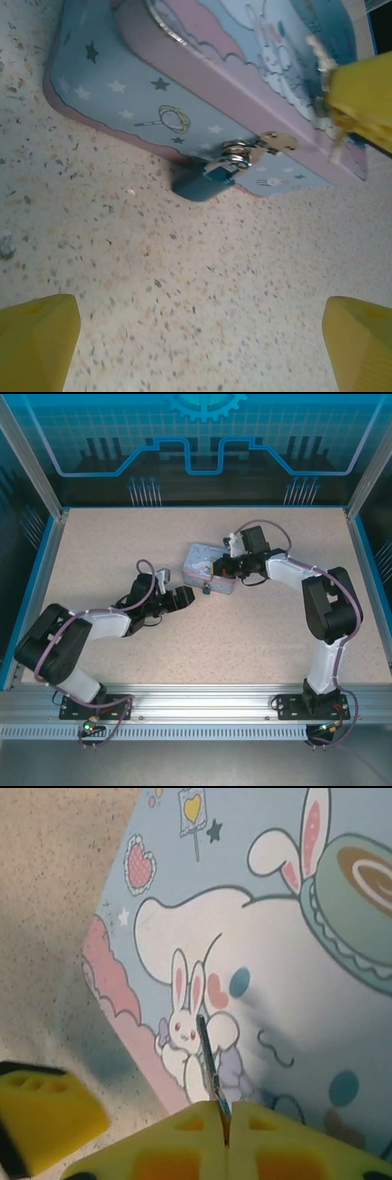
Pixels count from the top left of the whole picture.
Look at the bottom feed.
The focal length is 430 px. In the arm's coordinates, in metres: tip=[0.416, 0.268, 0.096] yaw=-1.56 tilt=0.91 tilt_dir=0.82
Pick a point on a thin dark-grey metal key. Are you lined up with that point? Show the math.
Thin dark-grey metal key: at (207, 1059)
Spot straight below the gripper: (250, 1119)
Gap right in the picture ≈ -0.008 m
Gap up in the picture ≈ 0.014 m
Picture right, in the arm's axes = (cos(yaw), sin(yaw)) = (cos(-1.56), sin(-1.56)) = (0.011, -1.000)
Picture up, in the arm's axes = (-sin(yaw), cos(yaw)) = (1.000, 0.011)
Move = gap right × picture right + gap up × picture up = -0.008 × (0.011, -1.000) + 0.014 × (1.000, 0.011) = (0.014, 0.008) m
Target = tip + move = (0.416, 0.268) + (0.014, 0.008) = (0.430, 0.276) m
Distance to move = √(0.014² + 0.008²) = 0.016 m
Lined up (within 0.02 m)? 0.016 < 0.02, so yes
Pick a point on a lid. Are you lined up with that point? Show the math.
Lid: at (364, 862)
Spot straight below the gripper: (250, 1119)
Gap right in the picture ≈ 0.032 m
Gap up in the picture ≈ 0.053 m
Picture right, in the arm's axes = (cos(yaw), sin(yaw)) = (cos(-1.56), sin(-1.56)) = (0.011, -1.000)
Picture up, in the arm's axes = (-sin(yaw), cos(yaw)) = (1.000, 0.011)
Move = gap right × picture right + gap up × picture up = 0.032 × (0.011, -1.000) + 0.053 × (1.000, 0.011) = (0.053, -0.031) m
Target = tip + move = (0.416, 0.268) + (0.053, -0.031) = (0.469, 0.237) m
Distance to move = √(0.053² + (-0.031)²) = 0.061 m
Lined up (within 0.02 m)? 0.061 ≥ 0.02, so no
